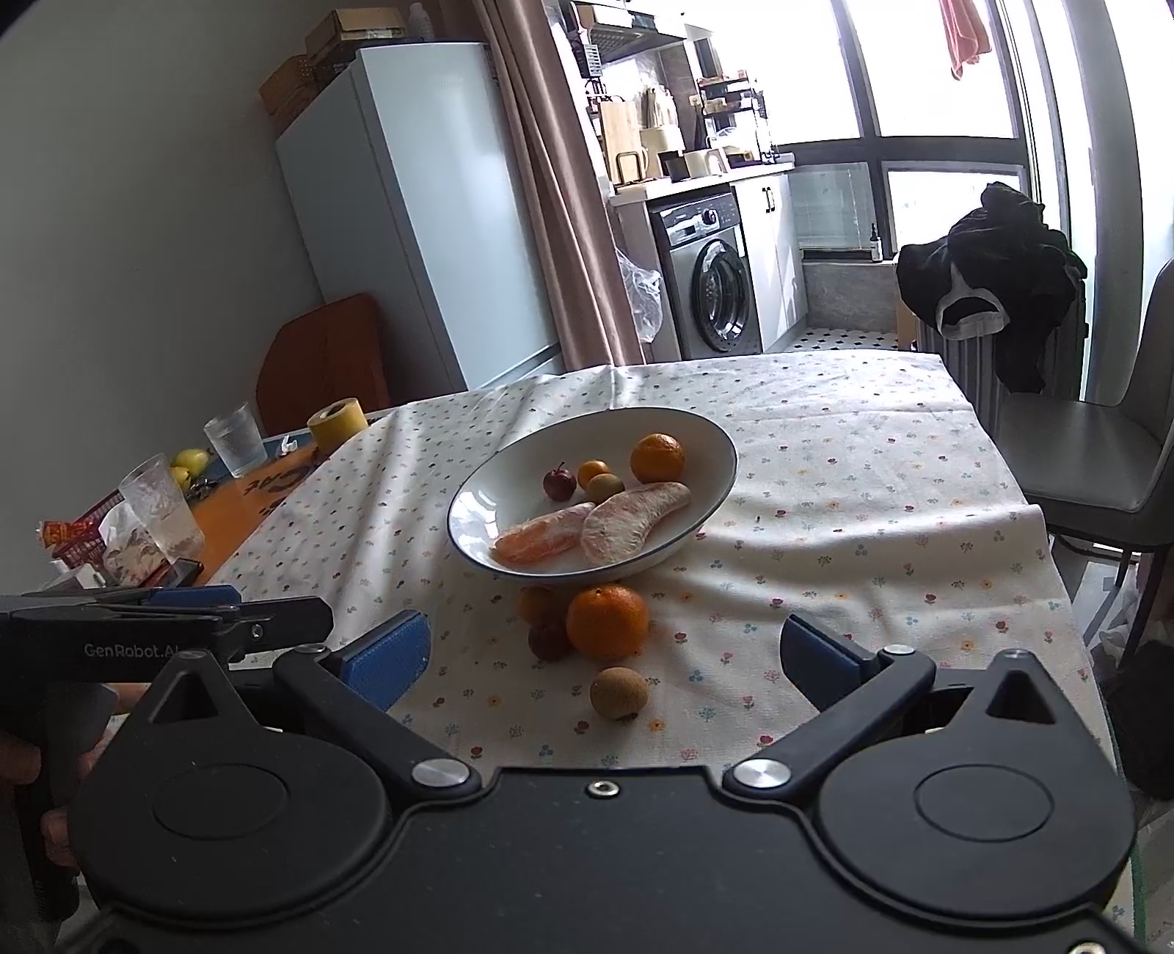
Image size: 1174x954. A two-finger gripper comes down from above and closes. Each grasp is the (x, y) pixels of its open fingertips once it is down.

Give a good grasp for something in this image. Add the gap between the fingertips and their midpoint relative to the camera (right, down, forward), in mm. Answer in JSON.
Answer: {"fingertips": [[550, 720], [694, 678]], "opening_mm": 73, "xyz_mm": [10, 105, 252]}

